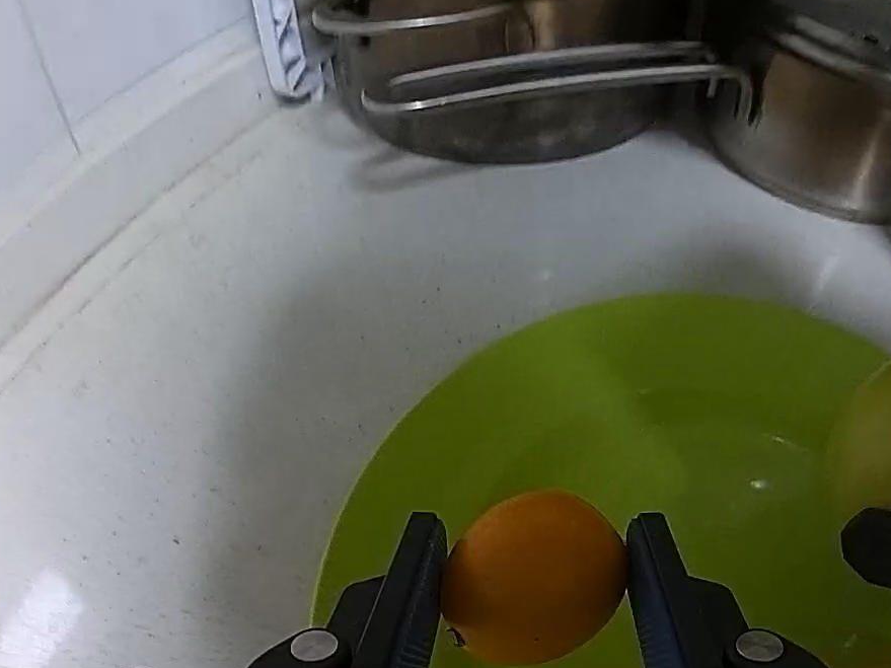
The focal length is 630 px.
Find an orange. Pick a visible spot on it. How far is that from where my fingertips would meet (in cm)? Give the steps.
Where the fingertips would meet: at (534, 533), depth ≈ 13.1 cm
Orange: at (535, 578), depth ≈ 10.4 cm
Forward = object depth − fingertip depth = 10.4 − 13.1 = -2.7 cm
Right of the fingertips ≈ 0.0 cm
Down from the fingertips ≈ 0.1 cm
Distance = √(forward² + right² + down²) = √((-2.7)² + 0.0² + 0.1²) = 2.7 cm
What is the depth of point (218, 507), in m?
0.183
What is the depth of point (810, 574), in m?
0.165
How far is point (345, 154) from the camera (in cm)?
30.3
